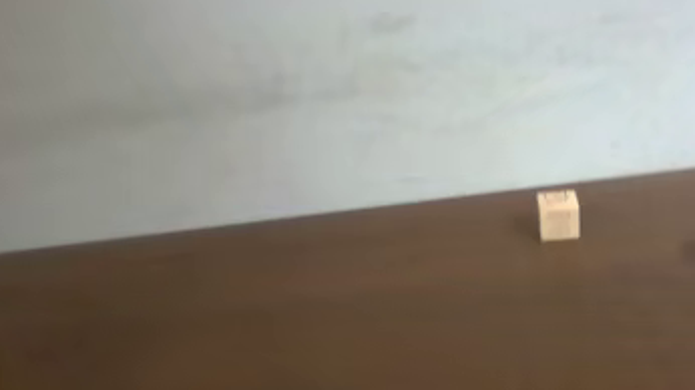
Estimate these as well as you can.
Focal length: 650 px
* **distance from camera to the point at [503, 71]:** 58.3 centimeters
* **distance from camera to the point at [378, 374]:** 40.6 centimeters
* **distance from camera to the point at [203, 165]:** 65.5 centimeters
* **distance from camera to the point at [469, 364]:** 40.0 centimeters
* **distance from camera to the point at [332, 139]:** 63.0 centimeters
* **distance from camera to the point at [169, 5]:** 59.1 centimeters
